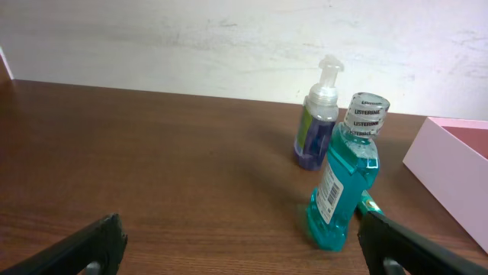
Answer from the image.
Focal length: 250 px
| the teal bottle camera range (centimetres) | 22.3 |
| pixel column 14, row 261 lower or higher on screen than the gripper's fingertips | lower |
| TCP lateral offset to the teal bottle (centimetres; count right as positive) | 9.9 |
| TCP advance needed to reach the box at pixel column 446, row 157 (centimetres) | 24.0 |
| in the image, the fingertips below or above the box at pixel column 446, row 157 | below |
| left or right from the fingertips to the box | right |
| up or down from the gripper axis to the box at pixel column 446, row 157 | down |
